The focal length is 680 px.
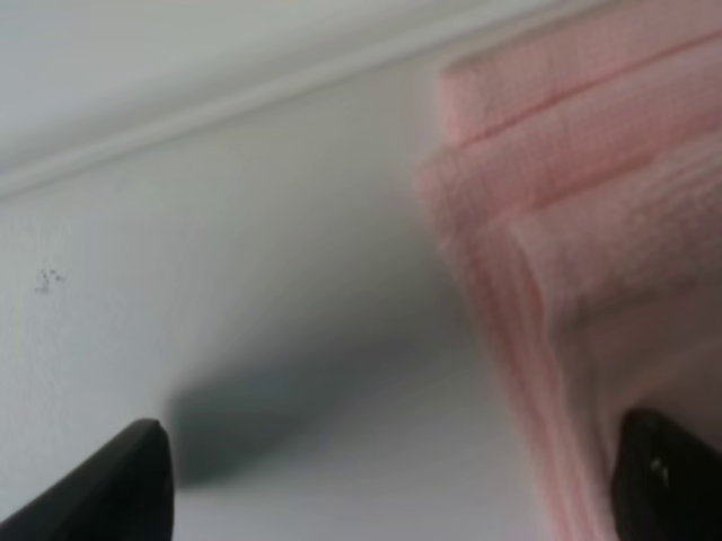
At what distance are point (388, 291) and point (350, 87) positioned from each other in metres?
0.034

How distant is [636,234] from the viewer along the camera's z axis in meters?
0.103

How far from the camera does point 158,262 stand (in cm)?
11.1

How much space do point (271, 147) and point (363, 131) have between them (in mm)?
15

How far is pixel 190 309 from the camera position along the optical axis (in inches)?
4.49

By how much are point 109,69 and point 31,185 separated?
22 millimetres

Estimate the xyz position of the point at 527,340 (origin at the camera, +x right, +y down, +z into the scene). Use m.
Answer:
(0.027, 0.012, 0.110)

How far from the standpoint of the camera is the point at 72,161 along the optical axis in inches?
4.16

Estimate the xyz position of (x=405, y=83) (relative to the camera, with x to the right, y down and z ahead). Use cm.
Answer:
(0.7, -2.8, 10.6)

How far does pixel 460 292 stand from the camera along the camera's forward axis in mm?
115

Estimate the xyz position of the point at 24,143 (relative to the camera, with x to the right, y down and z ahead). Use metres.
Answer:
(-0.051, -0.019, 0.104)

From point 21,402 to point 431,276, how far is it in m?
0.072

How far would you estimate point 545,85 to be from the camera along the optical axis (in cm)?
10.2

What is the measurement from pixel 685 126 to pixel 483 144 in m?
0.029

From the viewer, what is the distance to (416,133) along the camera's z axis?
0.108 metres

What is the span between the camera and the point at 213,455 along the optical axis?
0.121m

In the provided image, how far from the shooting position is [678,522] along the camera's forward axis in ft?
0.278
